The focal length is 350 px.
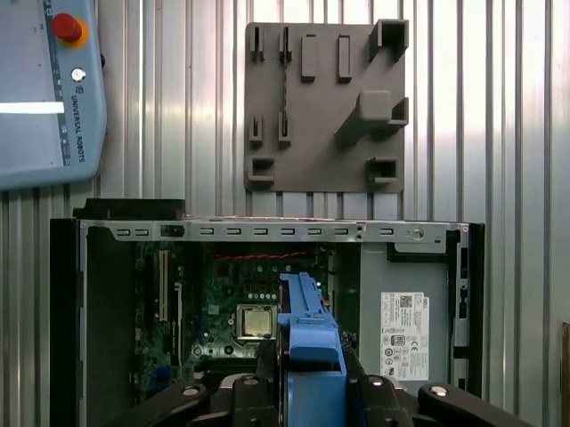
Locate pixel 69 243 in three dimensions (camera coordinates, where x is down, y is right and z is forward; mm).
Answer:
(21, -177, 287)

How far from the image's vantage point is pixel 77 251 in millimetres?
289

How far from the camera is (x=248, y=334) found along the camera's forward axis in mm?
440

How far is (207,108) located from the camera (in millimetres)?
455

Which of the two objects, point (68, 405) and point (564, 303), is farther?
point (564, 303)

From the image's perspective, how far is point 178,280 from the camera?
1.252 ft

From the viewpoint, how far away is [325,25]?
0.448 m

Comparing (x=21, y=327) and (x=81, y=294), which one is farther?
(x=21, y=327)

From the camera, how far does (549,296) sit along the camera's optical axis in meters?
0.463

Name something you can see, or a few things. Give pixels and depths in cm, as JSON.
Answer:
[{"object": "teach pendant", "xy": [44, 89], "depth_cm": 41.9}]

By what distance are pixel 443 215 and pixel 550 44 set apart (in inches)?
10.56

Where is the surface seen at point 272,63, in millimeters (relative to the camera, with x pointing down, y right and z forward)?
(-197, -17, 448)

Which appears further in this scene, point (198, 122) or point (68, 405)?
point (198, 122)

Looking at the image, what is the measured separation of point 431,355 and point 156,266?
324 mm

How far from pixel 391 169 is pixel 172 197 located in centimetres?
27.7

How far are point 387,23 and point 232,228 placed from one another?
31.9 centimetres

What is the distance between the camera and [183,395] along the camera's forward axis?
0.331ft

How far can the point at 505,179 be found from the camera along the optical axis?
0.462m
